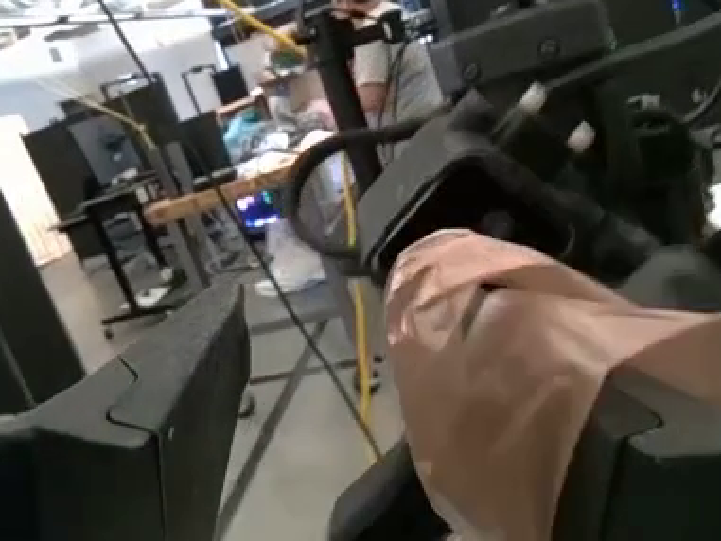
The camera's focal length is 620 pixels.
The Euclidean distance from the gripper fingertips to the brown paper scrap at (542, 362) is 3.9 centimetres.
